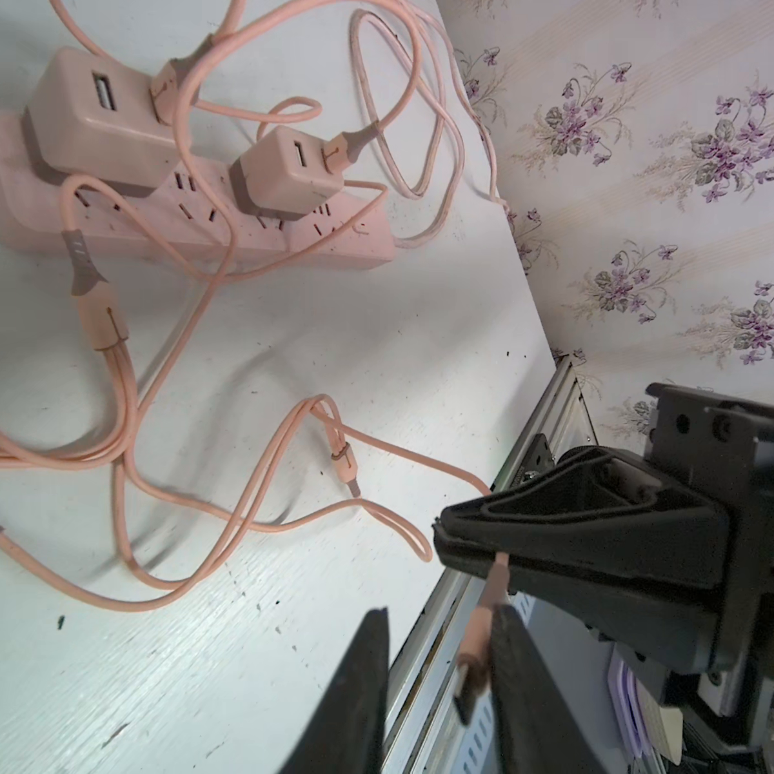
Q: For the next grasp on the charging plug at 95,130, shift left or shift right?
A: Left, as far as I can tell.
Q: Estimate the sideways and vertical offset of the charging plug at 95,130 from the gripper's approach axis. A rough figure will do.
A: Go 12 cm to the left and 9 cm up.
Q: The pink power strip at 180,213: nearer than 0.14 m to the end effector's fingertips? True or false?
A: False.
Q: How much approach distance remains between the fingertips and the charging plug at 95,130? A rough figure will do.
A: 11 cm more.
